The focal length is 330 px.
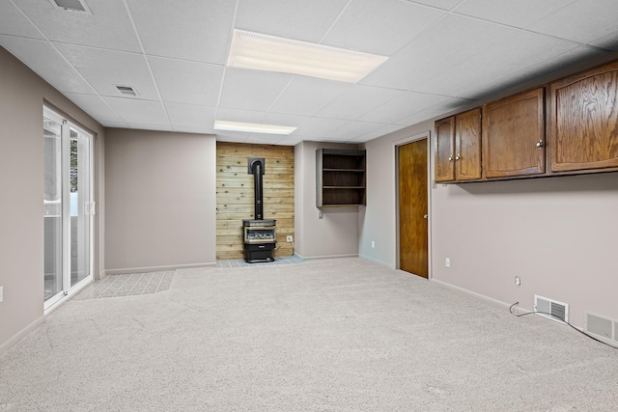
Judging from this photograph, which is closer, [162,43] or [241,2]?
[241,2]

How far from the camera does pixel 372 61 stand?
2920mm

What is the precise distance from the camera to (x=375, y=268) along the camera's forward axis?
18.8 feet

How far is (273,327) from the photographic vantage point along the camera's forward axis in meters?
3.07

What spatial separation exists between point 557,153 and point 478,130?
0.90 m

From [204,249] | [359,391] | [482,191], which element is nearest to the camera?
[359,391]

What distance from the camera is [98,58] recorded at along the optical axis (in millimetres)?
2809

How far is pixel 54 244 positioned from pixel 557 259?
17.3 ft

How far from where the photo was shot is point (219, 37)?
246cm

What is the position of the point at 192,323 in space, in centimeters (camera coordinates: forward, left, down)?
(319, 111, 113)

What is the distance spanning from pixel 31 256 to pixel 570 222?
16.1 feet

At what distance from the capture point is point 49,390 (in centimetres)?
206

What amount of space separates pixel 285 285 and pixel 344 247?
2.50 m

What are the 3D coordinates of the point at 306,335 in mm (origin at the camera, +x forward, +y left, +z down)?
(2895, 21, 1122)

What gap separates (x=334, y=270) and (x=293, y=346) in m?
2.98

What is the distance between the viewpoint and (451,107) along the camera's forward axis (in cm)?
424

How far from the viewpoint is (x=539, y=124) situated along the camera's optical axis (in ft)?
9.78

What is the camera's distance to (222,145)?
664 centimetres

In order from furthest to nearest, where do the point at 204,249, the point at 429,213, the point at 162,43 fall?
1. the point at 204,249
2. the point at 429,213
3. the point at 162,43

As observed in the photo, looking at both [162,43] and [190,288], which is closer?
[162,43]

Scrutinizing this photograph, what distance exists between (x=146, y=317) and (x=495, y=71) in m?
4.13

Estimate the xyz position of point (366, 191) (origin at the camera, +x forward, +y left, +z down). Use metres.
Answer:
(6.67, -1.15, -0.29)

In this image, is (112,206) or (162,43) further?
(112,206)
